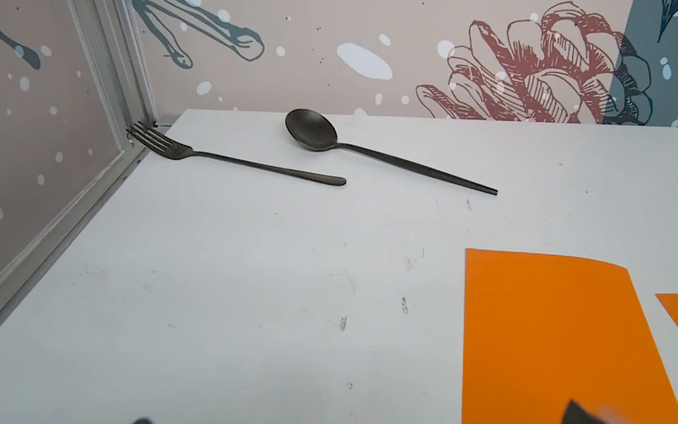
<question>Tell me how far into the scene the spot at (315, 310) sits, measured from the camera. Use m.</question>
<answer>0.262m</answer>
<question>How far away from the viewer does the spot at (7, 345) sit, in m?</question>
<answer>0.251m</answer>
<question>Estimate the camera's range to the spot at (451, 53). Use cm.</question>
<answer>45.0cm</answer>
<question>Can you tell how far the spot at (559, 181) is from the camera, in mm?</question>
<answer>359mm</answer>
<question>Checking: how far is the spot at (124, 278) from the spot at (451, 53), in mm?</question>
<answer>374mm</answer>
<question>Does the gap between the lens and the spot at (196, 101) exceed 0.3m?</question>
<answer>Yes</answer>
